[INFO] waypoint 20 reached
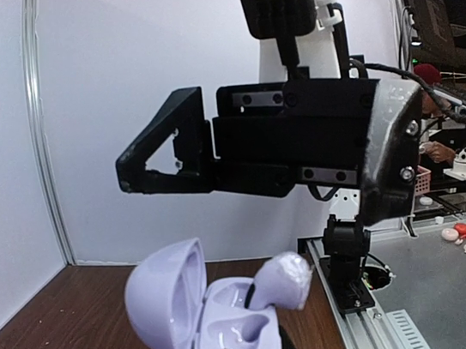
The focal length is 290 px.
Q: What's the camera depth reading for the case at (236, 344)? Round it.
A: About 0.06m
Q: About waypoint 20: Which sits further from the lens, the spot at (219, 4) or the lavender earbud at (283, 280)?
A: The spot at (219, 4)
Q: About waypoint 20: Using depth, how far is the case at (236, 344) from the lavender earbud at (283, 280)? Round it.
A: About 0.02m
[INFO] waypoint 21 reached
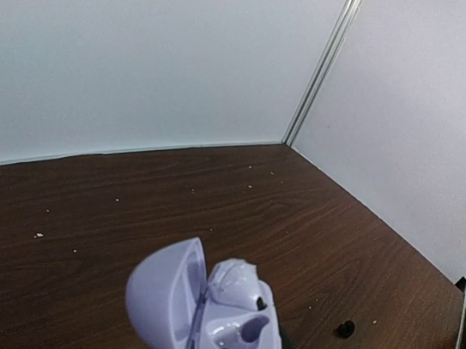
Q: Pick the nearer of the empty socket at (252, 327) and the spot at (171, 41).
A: The empty socket at (252, 327)
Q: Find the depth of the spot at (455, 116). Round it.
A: About 0.59m
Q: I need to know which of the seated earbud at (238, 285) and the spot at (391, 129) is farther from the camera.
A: The spot at (391, 129)
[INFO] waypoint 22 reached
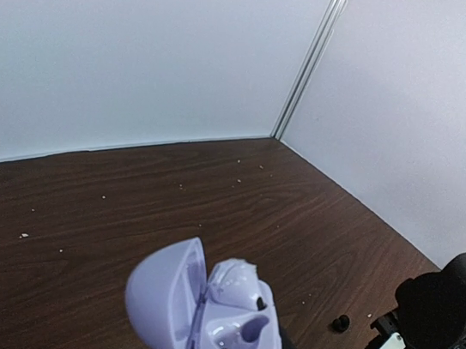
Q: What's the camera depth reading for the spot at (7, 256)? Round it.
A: About 0.26m
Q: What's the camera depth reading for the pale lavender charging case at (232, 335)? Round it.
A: About 0.07m
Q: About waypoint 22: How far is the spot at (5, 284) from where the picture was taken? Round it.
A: About 0.23m
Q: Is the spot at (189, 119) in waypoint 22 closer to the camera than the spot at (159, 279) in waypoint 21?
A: No
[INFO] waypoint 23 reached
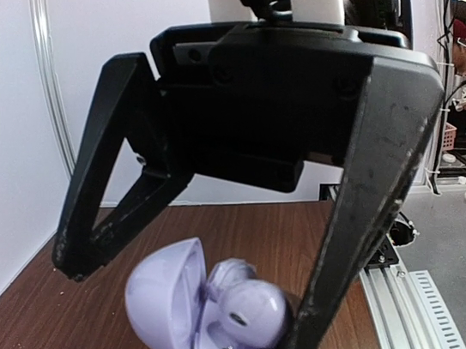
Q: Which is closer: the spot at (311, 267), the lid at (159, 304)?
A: The lid at (159, 304)
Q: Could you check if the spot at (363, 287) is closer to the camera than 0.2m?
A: No
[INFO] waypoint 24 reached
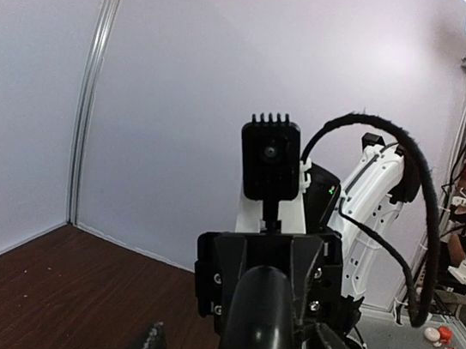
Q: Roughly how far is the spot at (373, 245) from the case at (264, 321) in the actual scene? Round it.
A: About 0.43m
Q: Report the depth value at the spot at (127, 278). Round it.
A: About 0.61m
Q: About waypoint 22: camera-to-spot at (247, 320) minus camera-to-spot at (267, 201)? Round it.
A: About -0.49m
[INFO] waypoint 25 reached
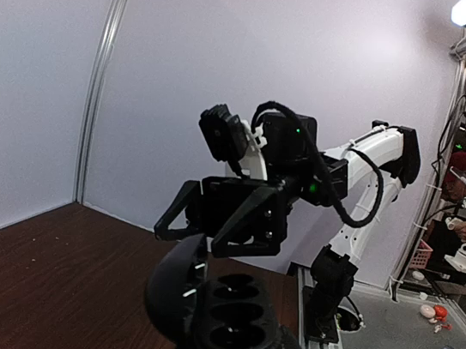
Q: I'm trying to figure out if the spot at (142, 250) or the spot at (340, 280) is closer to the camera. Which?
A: The spot at (340, 280)
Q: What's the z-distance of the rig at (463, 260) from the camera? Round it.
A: About 0.97m
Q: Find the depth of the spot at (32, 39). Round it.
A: About 0.52m
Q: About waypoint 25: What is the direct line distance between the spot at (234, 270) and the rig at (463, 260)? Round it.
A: About 1.09m
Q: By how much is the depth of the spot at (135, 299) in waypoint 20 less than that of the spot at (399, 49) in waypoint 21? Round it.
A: 0.61m
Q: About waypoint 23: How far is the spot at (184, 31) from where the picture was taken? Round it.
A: About 0.10m
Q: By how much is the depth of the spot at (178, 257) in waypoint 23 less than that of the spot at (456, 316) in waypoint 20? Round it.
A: 0.28m
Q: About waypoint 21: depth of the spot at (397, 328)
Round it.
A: About 0.38m
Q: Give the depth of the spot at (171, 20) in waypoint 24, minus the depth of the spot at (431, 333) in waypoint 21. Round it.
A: 0.31m
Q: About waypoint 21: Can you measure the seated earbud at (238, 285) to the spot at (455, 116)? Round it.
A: About 0.79m
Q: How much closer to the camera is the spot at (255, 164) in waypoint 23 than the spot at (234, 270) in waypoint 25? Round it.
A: 0.56m
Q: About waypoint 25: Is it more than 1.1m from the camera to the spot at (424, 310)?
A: No
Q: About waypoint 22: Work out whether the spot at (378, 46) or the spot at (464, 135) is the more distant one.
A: The spot at (378, 46)
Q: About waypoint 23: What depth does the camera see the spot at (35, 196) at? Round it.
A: About 0.63m
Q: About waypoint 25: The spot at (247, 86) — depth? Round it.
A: About 0.74m
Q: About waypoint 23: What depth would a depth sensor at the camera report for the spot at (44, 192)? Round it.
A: About 0.66m
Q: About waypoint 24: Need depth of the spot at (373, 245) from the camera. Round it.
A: About 0.43m
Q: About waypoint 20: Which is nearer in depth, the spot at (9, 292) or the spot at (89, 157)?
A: The spot at (9, 292)
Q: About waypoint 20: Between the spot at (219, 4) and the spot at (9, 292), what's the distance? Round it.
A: About 0.88m
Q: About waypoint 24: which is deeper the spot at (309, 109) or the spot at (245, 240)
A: The spot at (309, 109)
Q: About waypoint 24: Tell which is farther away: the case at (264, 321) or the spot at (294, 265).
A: The spot at (294, 265)
